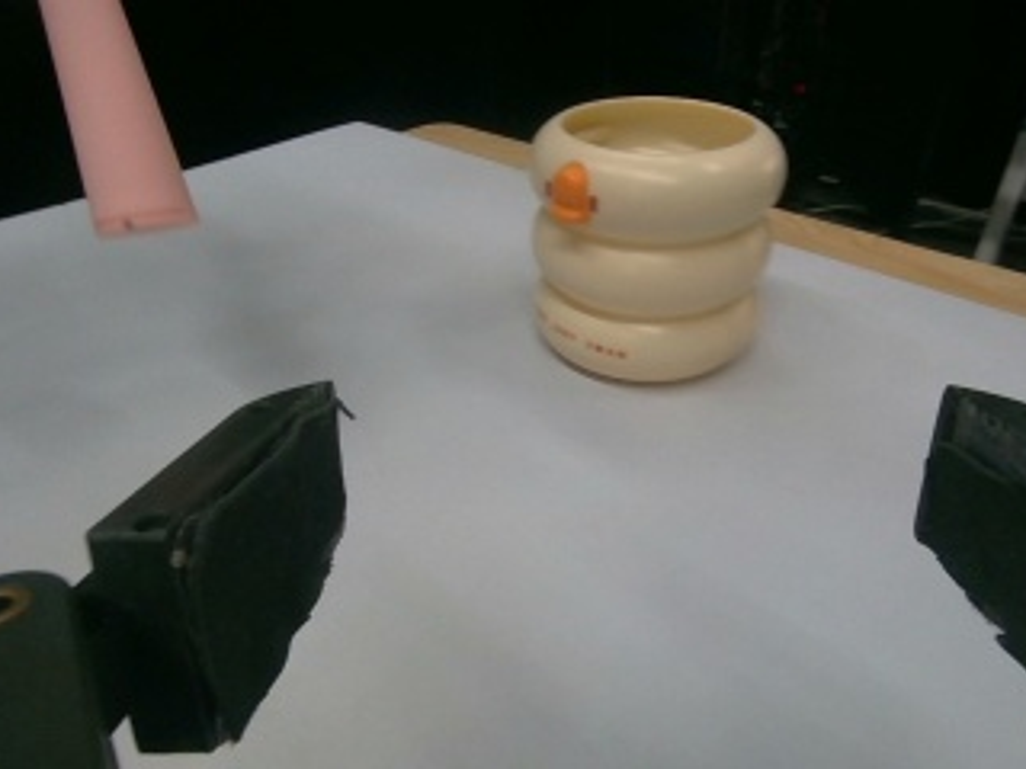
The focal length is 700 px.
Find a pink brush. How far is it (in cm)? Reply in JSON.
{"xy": [123, 152], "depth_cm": 22.4}
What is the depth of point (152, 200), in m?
0.23
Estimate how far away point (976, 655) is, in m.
0.20
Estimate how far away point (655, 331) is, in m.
0.28
